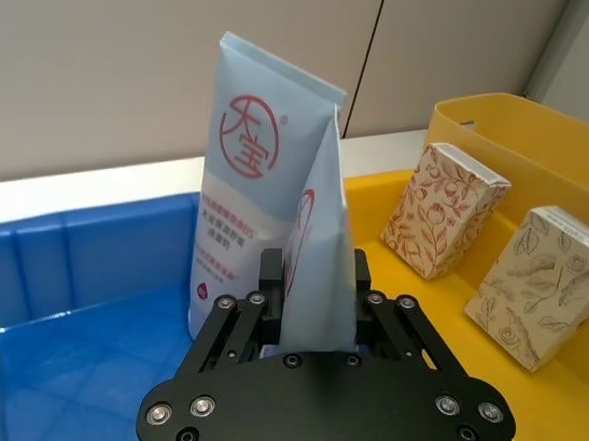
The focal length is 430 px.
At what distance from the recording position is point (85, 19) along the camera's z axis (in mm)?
313

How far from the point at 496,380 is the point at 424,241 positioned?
115mm

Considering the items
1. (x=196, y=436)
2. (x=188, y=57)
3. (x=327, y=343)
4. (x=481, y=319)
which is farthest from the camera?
(x=188, y=57)

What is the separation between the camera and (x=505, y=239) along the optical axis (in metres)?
0.331

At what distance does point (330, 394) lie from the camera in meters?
0.107

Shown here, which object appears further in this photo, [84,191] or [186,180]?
[186,180]

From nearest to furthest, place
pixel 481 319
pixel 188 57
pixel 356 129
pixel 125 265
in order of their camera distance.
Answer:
pixel 125 265 → pixel 481 319 → pixel 188 57 → pixel 356 129

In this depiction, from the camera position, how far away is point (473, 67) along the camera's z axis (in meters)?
0.668

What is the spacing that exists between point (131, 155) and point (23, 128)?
0.096 meters

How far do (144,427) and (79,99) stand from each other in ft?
1.050

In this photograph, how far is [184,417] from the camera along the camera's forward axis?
4.00 inches

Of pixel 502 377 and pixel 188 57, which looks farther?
pixel 188 57

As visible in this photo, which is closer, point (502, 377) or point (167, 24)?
point (502, 377)

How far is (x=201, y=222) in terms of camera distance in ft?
0.747

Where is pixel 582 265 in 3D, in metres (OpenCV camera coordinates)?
(0.177, 0.027, 0.257)

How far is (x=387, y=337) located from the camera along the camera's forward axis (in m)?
0.138

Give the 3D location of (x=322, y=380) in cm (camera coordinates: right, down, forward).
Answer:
(0.7, 4.2, 11.2)

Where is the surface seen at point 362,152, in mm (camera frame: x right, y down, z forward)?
(90, -90, 558)

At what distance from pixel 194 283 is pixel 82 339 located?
0.073m

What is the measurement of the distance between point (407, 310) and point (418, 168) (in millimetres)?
221

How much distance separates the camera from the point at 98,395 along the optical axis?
0.723 feet

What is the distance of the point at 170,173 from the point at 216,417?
322 mm

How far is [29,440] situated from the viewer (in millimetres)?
197
